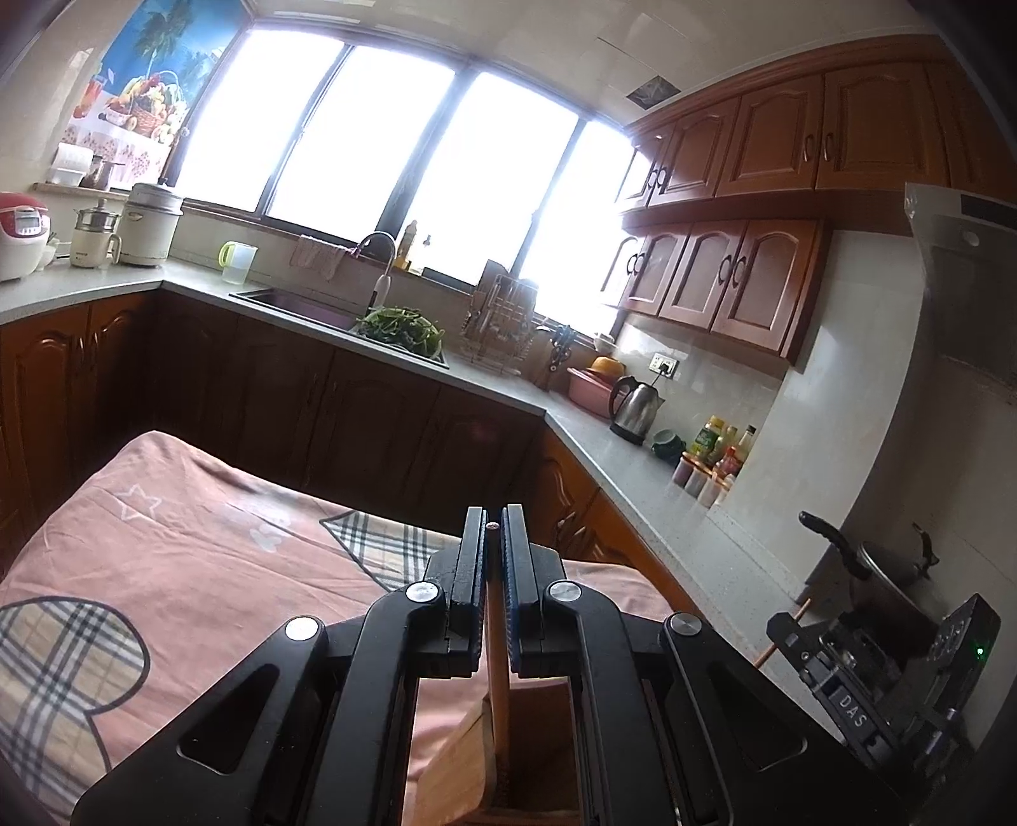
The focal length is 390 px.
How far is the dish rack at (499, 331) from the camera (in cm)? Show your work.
Real size ≈ 29.0 cm
Edges: (469, 307), (534, 330)
Size in the image = √((534 - 469)² + (330 - 307)²) = 69 px
Distance from the camera = focal length × real size / size in the image = 390 × 29.0 / 69 = 163.9 cm
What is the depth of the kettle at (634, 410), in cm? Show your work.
Real size ≈ 19.4 cm
Edges: (609, 397), (653, 420)
Size in the image = √((653 - 609)² + (420 - 397)²) = 50 px
Distance from the camera = focal length × real size / size in the image = 390 × 19.4 / 50 = 151.3 cm
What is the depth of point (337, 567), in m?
0.374
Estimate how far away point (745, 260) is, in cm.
93.4
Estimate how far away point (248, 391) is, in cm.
111.3
